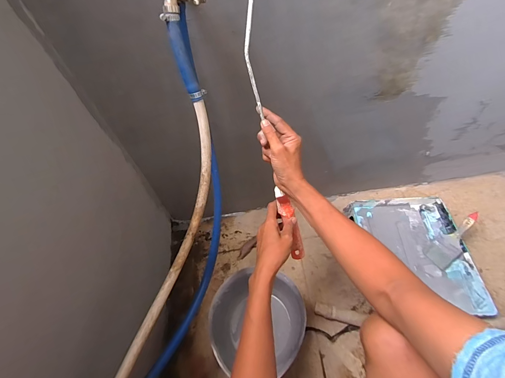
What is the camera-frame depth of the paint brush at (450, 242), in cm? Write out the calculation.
Edges: (429, 259), (478, 214)
True size parallel to the image plane ≈ 19.2 cm
Apparent size = √((478 − 429)² + (259 − 214)²) = 67 px
Focal length ≈ 280 px
Depth = focal length × true size / apparent size = 280 × 19.2 / 67 = 80.2 cm
